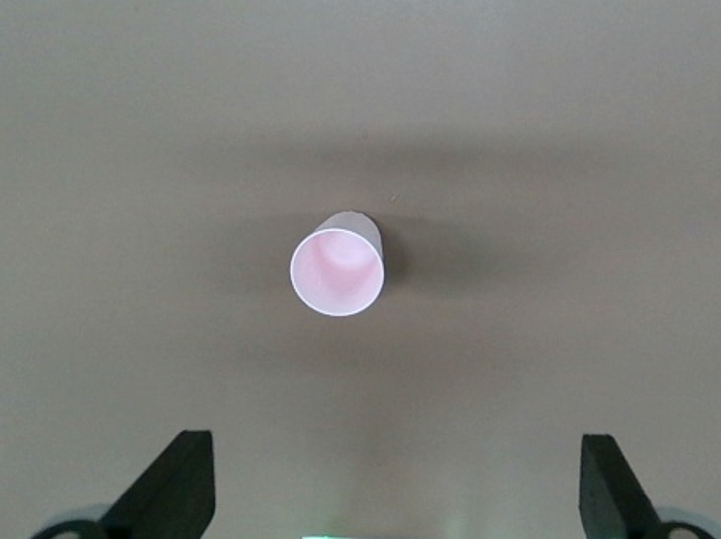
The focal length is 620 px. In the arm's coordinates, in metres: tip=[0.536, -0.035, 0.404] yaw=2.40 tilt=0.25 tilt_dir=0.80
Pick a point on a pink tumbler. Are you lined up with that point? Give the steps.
Pink tumbler: pixel (336, 268)
Going straight down, the gripper lands at: (429, 131)
Error right in the image ≈ -0.087 m
Error up in the image ≈ -0.119 m
Image right, in the arm's axes = (cos(yaw), sin(yaw)) = (cos(2.40), sin(2.40)) = (-0.737, 0.675)
Image up, in the arm's axes = (-sin(yaw), cos(yaw)) = (-0.675, -0.737)
Move = error right · image right + error up · image up = -0.087 · (-0.737, 0.675) + (-0.119) · (-0.675, -0.737) = (0.144, 0.029) m
Goal = tip + move = (0.536, -0.035) + (0.144, 0.029) = (0.680, -0.006) m
Distance to move = √(0.144² + 0.029²) = 0.147 m
Lined up (within 0.02 m)? 0.147 ≥ 0.02, so no
